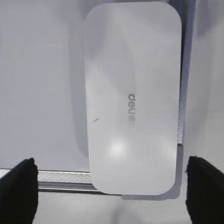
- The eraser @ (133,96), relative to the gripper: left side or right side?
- right
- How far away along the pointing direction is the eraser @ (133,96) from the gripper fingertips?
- 6.8 centimeters
